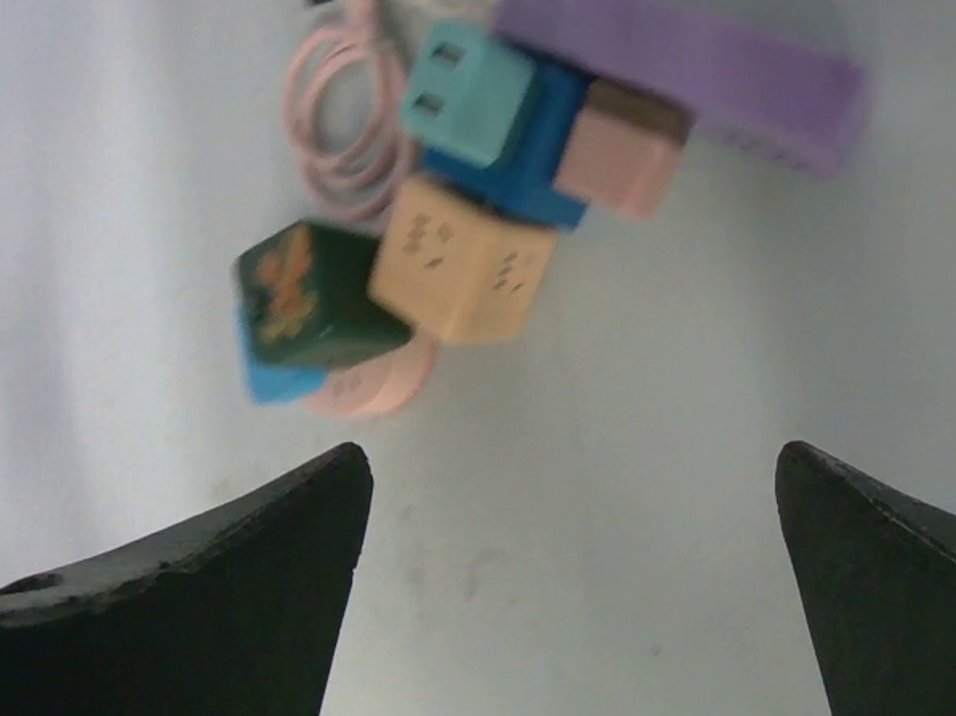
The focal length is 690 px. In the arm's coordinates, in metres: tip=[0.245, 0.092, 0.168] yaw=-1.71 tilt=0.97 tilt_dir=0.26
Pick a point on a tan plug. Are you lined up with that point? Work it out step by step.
Tan plug: pixel (466, 261)
Spot straight below the gripper: (764, 413)
Offset right in the picture ≈ -0.104 m
Offset up in the picture ≈ 0.064 m
Picture right, in the arm's axes = (cos(yaw), sin(yaw)) = (cos(-1.71), sin(-1.71)) = (-0.139, -0.990)
Picture up, in the arm's axes = (-sin(yaw), cos(yaw)) = (0.990, -0.139)
Move = offset right × picture right + offset up × picture up = -0.104 × (-0.139, -0.990) + 0.064 × (0.990, -0.139) = (0.078, 0.094) m
Goal = tip + move = (0.245, 0.092) + (0.078, 0.094) = (0.323, 0.186) m
Length of the move = √(0.078² + 0.094²) = 0.122 m
Lined up (within 0.02 m)? 0.122 ≥ 0.02, so no
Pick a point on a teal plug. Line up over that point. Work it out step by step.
Teal plug: pixel (469, 92)
Spot straight below the gripper: (764, 413)
Offset right in the picture ≈ -0.075 m
Offset up in the picture ≈ 0.116 m
Picture right, in the arm's axes = (cos(yaw), sin(yaw)) = (cos(-1.71), sin(-1.71)) = (-0.139, -0.990)
Picture up, in the arm's axes = (-sin(yaw), cos(yaw)) = (0.990, -0.139)
Move = offset right × picture right + offset up × picture up = -0.075 × (-0.139, -0.990) + 0.116 × (0.990, -0.139) = (0.125, 0.058) m
Goal = tip + move = (0.245, 0.092) + (0.125, 0.058) = (0.370, 0.150) m
Length of the move = √(0.125² + 0.058²) = 0.138 m
Already lined up (within 0.02 m)? 0.138 ≥ 0.02, so no
